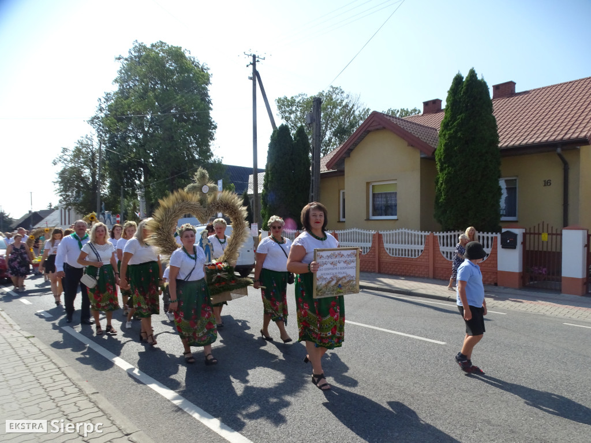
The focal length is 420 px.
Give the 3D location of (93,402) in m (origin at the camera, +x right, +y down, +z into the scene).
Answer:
(-1.89, 1.69, 3.91)

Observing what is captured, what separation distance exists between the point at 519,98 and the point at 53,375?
18338 millimetres

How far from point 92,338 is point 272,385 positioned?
139 inches

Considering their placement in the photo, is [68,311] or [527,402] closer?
[527,402]

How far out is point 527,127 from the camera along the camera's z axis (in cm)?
1398

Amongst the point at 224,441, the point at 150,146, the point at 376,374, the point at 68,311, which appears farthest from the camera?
the point at 150,146

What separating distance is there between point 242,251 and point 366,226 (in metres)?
6.13

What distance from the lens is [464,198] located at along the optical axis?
12727 millimetres

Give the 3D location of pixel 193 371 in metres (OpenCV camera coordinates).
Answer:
(-1.22, 1.78, 4.97)

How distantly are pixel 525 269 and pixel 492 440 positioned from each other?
917cm

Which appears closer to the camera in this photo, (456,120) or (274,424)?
(274,424)

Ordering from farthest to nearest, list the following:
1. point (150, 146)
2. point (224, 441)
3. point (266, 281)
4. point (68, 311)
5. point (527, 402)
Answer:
1. point (150, 146)
2. point (68, 311)
3. point (266, 281)
4. point (527, 402)
5. point (224, 441)

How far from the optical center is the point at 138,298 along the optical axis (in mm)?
5988

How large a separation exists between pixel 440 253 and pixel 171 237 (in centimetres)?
896

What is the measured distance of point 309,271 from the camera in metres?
4.16

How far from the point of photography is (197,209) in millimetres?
6805

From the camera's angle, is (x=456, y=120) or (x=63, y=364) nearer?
(x=63, y=364)

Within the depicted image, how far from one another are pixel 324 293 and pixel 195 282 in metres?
1.81

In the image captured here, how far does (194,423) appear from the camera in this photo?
144 inches

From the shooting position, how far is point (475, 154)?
12547 mm

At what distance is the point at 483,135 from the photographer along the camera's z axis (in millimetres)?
12516

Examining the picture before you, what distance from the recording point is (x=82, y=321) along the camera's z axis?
7316 millimetres

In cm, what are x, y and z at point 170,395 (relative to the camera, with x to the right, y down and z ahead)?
(-128, 178, 427)
